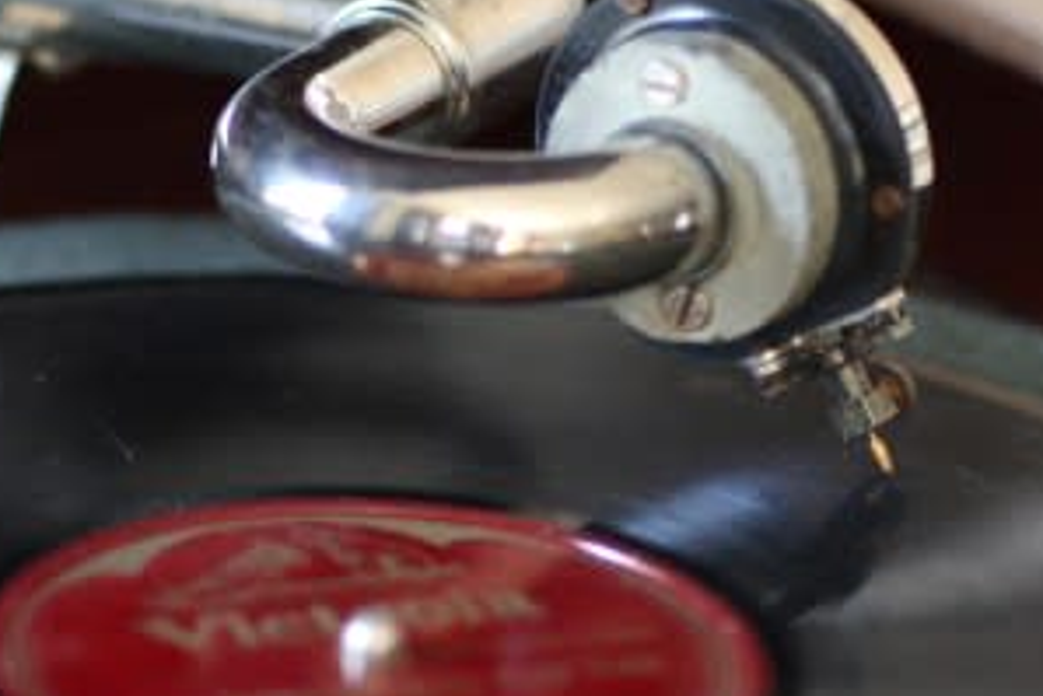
1. How much distance separates the camera from the red record label? I need it in cm. Answer in JSON.
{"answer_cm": 55.6}
